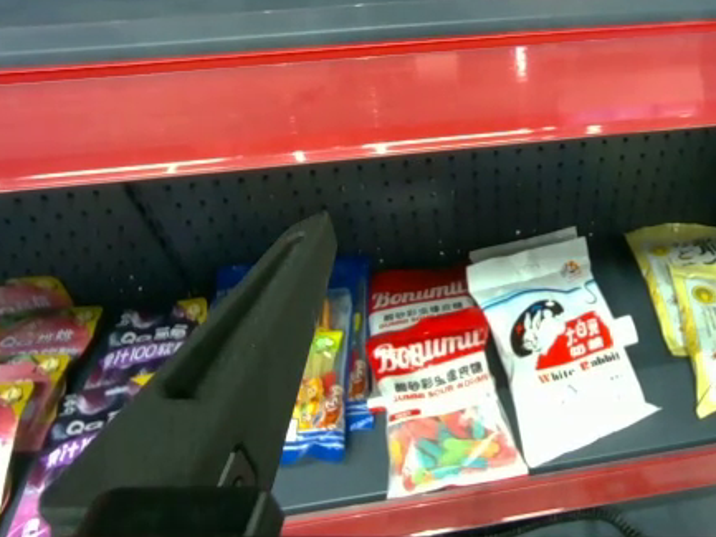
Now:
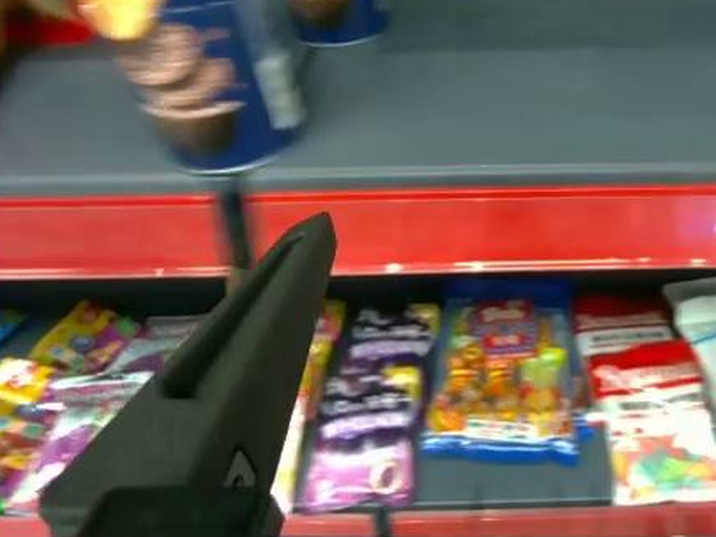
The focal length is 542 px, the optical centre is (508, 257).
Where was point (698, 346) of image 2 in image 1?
[489, 311]
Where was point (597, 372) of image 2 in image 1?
[376, 352]
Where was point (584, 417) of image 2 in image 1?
[364, 404]
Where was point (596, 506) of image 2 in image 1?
[368, 503]
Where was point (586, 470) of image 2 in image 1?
[358, 463]
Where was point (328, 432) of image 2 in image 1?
[51, 460]
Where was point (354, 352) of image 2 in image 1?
[106, 363]
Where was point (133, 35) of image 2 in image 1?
out of view
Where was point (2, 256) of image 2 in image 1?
out of view
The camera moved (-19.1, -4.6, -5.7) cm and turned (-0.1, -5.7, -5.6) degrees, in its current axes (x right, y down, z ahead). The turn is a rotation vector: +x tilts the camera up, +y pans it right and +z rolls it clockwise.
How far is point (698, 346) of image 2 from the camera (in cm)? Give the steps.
In image 1: (489, 311)
Lens distortion: small
Without the rotation = (489, 311) rotated by (0.1, 5.7, 5.6) degrees = (538, 311)
Disparity in x = 538 - 698 = -160 px
Pixels from centre = 538 - 508 = 30 px
Depth = (focal length × move right - pixels from centre × move ahead) / disparity = (542 × (-19.1) - 30 × (-5.7)) / (-160) = (-10352.2 - (-171)) / (-160) = -10181.2 / (-160) = 63.6 cm
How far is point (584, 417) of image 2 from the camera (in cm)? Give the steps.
In image 1: (364, 404)
Lens distortion: small
Without the rotation = (364, 404) rotated by (0.1, 5.7, 5.6) degrees = (407, 388)
Disparity in x = 407 - 584 = -177 px
Pixels from centre = 407 - 508 = -101 px
Depth = (focal length × move right - pixels from centre × move ahead) / disparity = (542 × (-19.1) - (-101) × (-5.7)) / (-177) = (-10352.2 - 575.7) / (-177) = -10927.9 / (-177) = 61.7 cm
